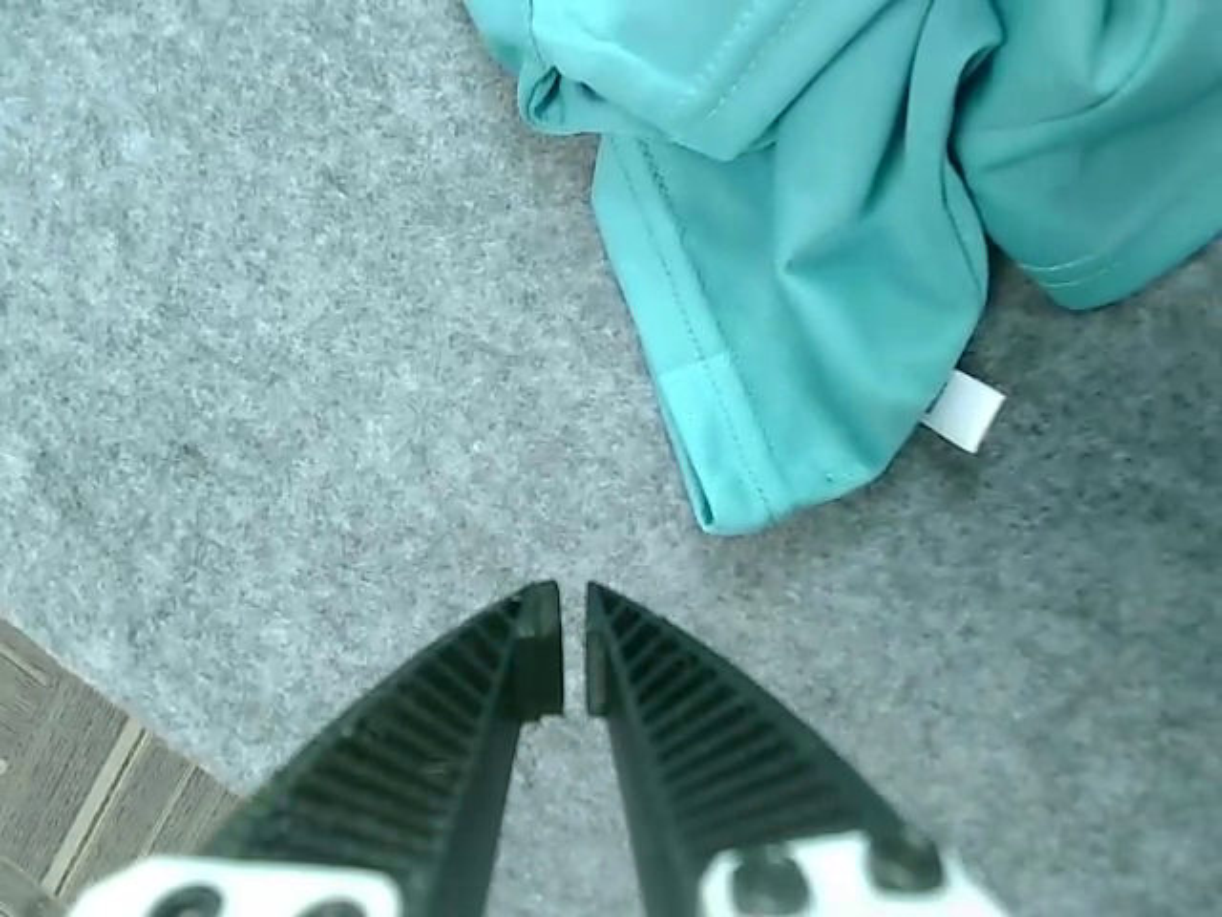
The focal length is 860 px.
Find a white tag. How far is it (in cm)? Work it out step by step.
Pixel: (967, 411)
Opposite edges: (945, 440), (981, 381)
Size in pixels = sqrt((981 - 945)^2 + (440 - 381)^2) = 69 px
Physical size: about 1.4 cm
Depth = focal length * physical size / size in pixels = 860 * 1.4 / 69 = 17.4 cm
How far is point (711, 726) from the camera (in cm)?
10.1
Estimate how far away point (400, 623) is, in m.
0.228
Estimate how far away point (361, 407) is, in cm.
22.2
